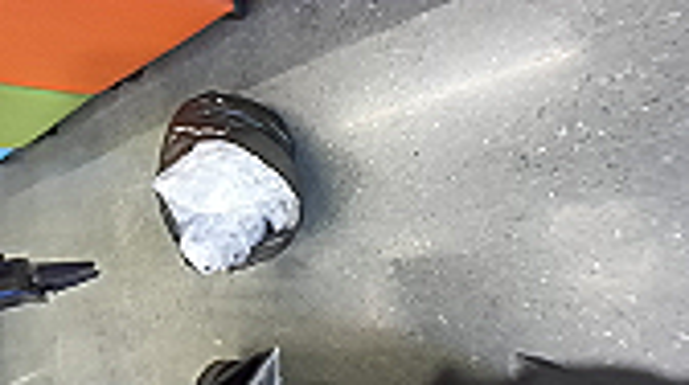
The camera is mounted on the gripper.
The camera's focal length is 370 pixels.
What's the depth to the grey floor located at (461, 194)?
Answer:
Roughly 585 mm.
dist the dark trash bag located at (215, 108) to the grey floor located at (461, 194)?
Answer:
Around 440 mm, point to point.
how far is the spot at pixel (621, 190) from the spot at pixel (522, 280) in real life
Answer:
It comes to 175 mm.
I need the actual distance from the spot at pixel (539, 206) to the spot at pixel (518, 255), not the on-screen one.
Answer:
Estimated: 78 mm.
